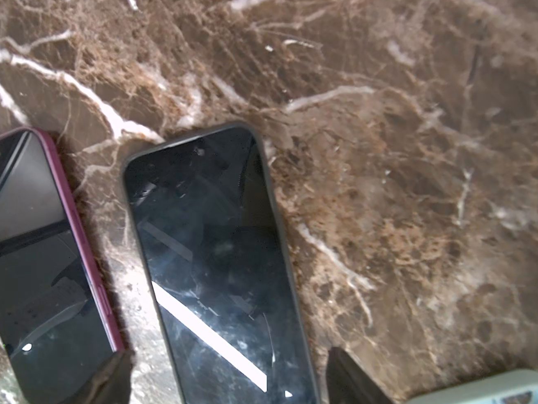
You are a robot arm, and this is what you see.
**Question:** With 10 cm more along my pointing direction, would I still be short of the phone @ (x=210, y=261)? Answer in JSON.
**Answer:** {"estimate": false}

